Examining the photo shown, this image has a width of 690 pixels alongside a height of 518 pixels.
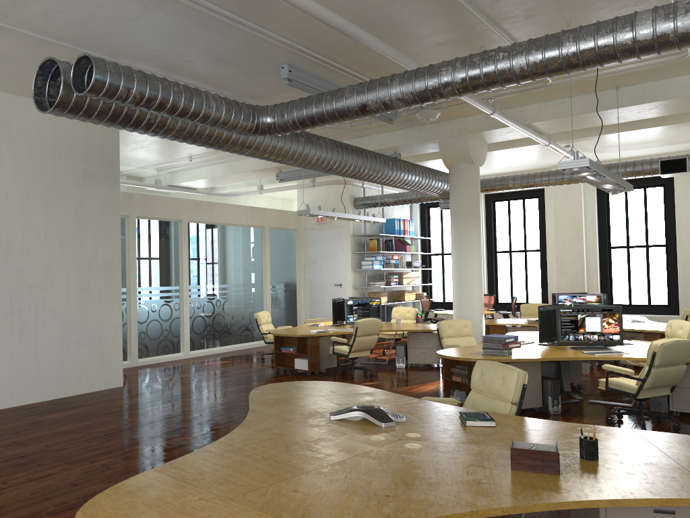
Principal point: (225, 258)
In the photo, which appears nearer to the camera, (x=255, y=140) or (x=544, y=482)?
(x=544, y=482)

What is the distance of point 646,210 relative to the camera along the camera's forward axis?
572 inches

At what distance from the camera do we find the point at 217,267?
14028mm

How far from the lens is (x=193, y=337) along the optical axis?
13358mm

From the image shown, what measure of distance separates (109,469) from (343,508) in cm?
346

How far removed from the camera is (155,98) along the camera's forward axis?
560cm

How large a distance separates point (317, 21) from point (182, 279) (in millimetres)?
7629

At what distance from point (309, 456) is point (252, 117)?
4181 mm

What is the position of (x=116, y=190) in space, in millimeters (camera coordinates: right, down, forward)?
(-1808, -1130, 9874)

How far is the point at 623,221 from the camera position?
817 inches

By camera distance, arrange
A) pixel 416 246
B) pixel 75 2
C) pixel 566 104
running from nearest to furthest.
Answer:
pixel 75 2 < pixel 566 104 < pixel 416 246

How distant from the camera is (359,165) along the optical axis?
9.39m

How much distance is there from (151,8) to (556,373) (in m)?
7.63

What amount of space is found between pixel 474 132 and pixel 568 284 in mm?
7230

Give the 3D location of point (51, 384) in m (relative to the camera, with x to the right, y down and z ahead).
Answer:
(-2.58, 1.86, 8.86)

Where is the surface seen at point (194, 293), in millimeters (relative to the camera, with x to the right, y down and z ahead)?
(-701, 779, 13420)

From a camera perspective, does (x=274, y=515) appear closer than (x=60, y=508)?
Yes

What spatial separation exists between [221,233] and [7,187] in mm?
6463

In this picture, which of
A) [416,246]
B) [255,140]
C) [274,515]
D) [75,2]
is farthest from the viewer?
[416,246]

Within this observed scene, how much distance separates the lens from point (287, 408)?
467 cm

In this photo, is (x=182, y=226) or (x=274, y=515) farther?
(x=182, y=226)

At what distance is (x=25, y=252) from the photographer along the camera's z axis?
8.62 metres

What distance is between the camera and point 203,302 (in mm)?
13618
